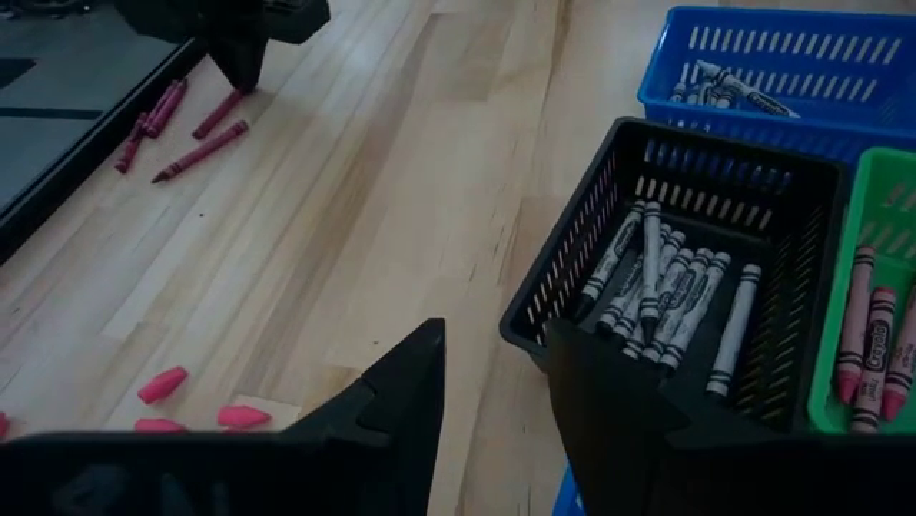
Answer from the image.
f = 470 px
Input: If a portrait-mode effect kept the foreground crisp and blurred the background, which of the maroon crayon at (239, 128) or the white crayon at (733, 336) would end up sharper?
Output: the white crayon
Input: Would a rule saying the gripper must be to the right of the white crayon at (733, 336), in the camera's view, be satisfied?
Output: no
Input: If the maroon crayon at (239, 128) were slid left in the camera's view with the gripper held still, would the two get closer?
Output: no
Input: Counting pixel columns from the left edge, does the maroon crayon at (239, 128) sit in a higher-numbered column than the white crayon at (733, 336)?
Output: no
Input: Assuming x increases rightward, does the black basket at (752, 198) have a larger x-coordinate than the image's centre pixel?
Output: yes
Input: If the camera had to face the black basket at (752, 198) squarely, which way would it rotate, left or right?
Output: right
